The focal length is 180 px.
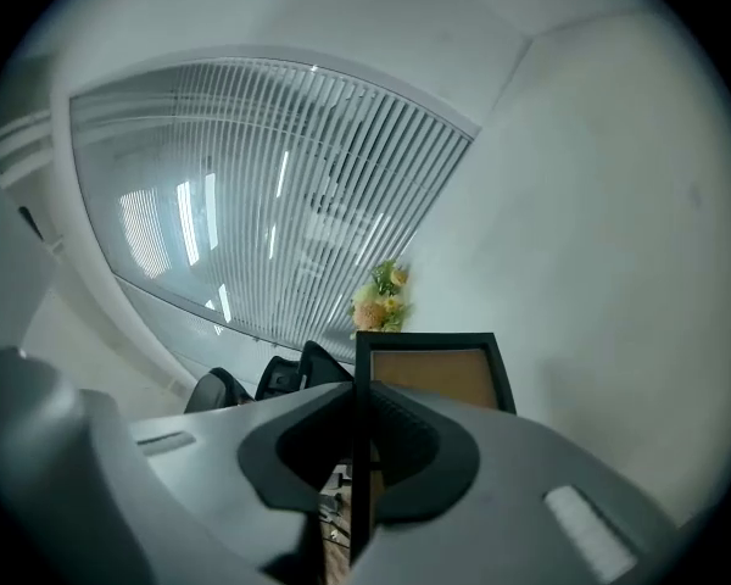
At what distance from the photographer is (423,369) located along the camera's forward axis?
0.117 metres

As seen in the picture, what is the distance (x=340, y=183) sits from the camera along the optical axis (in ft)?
1.380

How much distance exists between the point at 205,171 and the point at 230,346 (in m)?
1.092

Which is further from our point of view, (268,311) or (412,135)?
(268,311)

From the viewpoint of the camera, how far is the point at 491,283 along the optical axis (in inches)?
7.88

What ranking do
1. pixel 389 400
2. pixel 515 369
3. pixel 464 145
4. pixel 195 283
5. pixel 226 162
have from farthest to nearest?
1. pixel 195 283
2. pixel 226 162
3. pixel 464 145
4. pixel 515 369
5. pixel 389 400

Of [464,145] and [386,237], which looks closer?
[464,145]

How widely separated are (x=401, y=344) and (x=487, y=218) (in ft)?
0.779

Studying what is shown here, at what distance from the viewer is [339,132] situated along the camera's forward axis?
33.7 cm

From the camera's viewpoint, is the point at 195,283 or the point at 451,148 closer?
the point at 451,148

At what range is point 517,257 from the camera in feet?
0.564

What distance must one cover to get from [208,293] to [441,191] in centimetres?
101.8

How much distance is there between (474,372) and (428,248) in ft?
1.036

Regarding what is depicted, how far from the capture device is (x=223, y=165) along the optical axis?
0.372m

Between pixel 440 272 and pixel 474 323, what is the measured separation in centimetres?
12.9

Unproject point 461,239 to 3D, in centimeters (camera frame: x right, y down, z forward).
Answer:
(16.0, -8.8, 28.2)

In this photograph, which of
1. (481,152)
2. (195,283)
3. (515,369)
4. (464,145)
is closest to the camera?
(515,369)

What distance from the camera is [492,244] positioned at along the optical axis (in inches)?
8.36

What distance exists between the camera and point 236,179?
404 mm

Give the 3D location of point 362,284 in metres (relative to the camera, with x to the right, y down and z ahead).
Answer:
(-0.011, -0.028, 0.646)

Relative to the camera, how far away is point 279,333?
90.7 cm

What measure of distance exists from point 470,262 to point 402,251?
0.978 feet

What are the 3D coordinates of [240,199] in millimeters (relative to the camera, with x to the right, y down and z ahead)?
(-366, -274, 443)
